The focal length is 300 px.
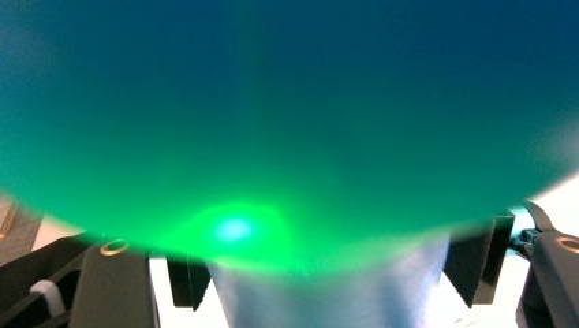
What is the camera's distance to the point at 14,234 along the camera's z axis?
1.25 meters

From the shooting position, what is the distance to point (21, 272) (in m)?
0.24

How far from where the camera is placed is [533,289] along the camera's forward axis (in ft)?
0.22

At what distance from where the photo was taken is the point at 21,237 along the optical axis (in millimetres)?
1232

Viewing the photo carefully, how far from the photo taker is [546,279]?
0.200 feet

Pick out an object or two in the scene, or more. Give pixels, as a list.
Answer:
- bottle (287, 123)
